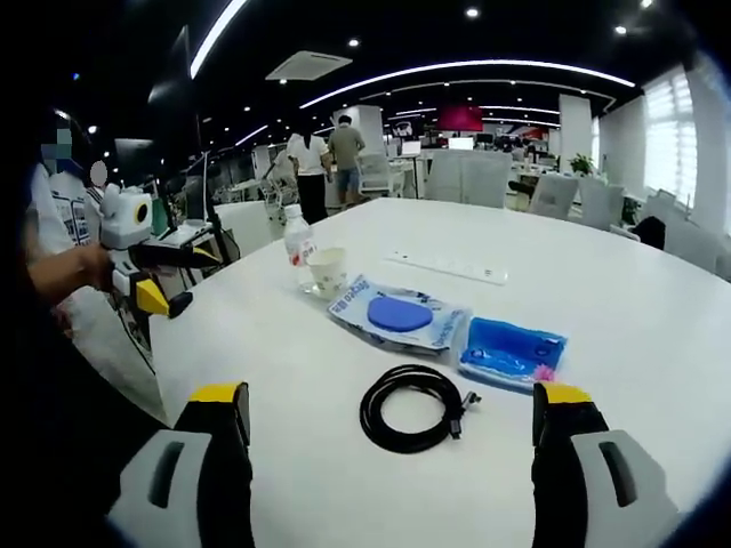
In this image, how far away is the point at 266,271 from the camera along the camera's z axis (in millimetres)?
612

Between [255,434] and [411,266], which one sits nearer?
[255,434]

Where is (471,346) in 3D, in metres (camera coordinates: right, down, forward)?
(0.117, 0.091, 0.296)

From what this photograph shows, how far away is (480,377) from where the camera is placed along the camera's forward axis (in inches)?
10.78

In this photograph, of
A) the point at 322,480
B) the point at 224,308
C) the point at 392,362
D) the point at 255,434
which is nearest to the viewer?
the point at 322,480

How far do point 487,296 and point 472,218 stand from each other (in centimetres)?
50.7

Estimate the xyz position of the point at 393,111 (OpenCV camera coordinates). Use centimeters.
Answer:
(26.9, -426.0, 509.9)

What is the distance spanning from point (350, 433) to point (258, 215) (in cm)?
223.8

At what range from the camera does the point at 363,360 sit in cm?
33.3

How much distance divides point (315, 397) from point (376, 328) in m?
0.146

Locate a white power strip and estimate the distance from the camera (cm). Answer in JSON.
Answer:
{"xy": [451, 268], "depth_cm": 53.4}

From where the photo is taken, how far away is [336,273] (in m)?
0.446

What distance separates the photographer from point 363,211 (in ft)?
3.387

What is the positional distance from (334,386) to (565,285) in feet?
1.680

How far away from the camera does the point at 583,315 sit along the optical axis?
1.125 ft

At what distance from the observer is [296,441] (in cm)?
22.2

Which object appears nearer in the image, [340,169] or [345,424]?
[345,424]

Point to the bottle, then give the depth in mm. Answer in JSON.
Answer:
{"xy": [298, 242], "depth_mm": 453}

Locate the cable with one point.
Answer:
(411, 408)

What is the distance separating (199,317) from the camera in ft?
1.437
